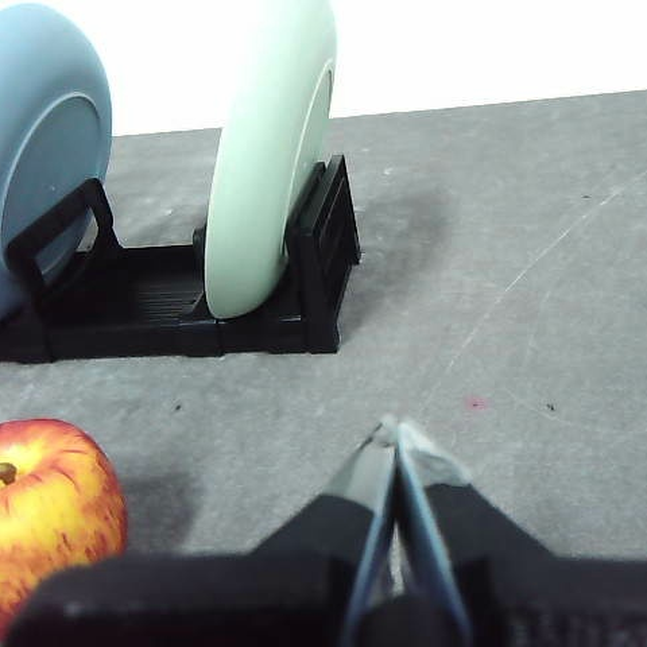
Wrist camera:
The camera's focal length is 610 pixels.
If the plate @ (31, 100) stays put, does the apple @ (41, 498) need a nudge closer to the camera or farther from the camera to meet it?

Farther

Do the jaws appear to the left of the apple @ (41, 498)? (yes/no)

No

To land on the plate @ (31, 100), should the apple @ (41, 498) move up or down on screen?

Up

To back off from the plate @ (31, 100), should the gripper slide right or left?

Right

